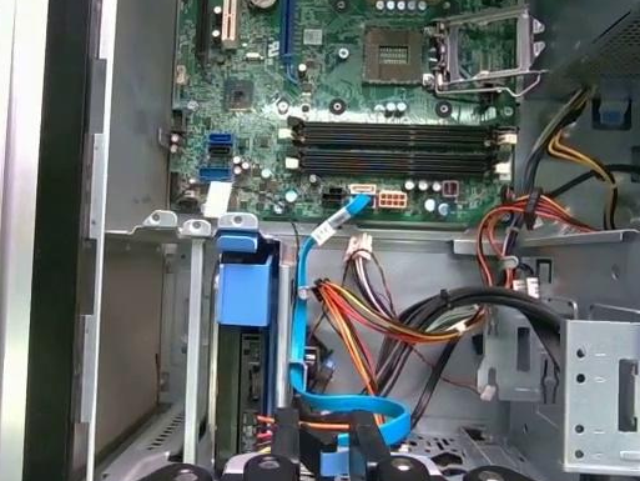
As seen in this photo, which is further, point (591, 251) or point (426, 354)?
point (426, 354)

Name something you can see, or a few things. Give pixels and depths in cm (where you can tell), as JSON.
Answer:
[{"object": "disk", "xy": [245, 365], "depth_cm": 21.5}, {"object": "blue flat cable", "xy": [361, 404]}]

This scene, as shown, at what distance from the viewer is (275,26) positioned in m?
0.36

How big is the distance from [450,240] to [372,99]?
117 mm

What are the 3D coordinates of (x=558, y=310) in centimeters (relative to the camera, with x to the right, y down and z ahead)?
(13.3, 3.9, 28.2)

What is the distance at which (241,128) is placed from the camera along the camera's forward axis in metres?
0.36

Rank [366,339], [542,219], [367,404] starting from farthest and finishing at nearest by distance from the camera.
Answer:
[366,339] → [542,219] → [367,404]

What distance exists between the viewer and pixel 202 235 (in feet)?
0.69

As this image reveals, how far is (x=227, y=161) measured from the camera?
0.36m

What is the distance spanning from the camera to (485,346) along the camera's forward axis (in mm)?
308

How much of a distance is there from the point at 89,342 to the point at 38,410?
1.29 inches

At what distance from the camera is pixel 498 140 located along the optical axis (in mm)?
342

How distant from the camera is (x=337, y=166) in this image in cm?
34.9

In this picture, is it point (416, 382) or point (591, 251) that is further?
point (416, 382)

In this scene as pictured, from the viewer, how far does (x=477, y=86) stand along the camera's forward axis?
0.36 meters

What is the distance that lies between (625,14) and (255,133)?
22.7 cm

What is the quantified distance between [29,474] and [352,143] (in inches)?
10.53

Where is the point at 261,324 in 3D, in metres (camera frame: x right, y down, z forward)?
(-0.025, 0.036, 0.212)
